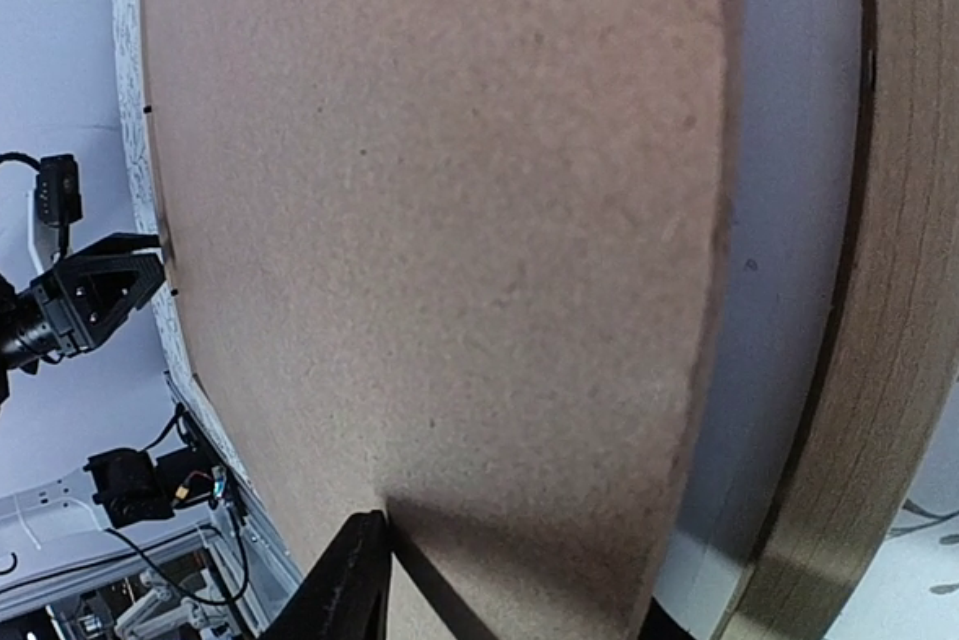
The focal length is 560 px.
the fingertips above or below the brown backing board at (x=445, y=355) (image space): Below
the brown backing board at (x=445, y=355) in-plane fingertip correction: Left 4mm; up 43mm
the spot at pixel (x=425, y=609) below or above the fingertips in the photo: Below
